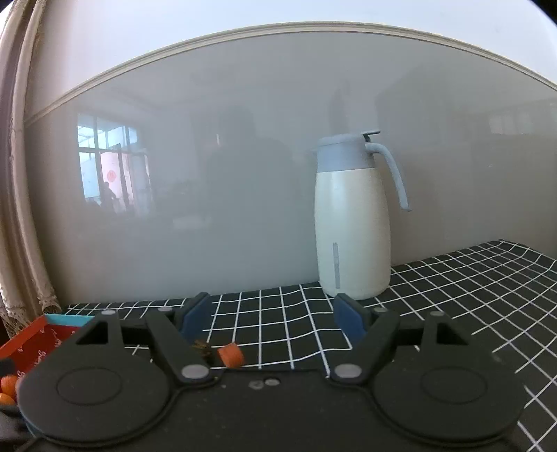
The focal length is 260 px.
Estimate how far from the lens point <414, 247> is. Reply in plain English.
Answer:
51.4 cm from the camera.
What's the 3D distance point <251, 291> to point <465, 210>? Reply in plain English.
Answer:
It comes to 53.7 cm.
is point <248, 108> further away than 62 cm from cam
Yes or no?
Answer:
No.
depth from camera for point <251, 291>
Reply in plain English.
Answer:
Roughly 50.2 cm from the viewpoint.
Tell me how far into the scene point <465, 210> sits, measured from the camera. Reply in plain English.
Answer:
That's 50.0 cm.
